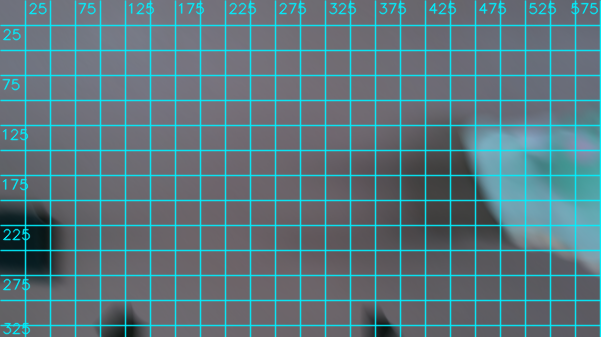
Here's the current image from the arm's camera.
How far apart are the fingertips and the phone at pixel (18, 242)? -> 40.6 cm
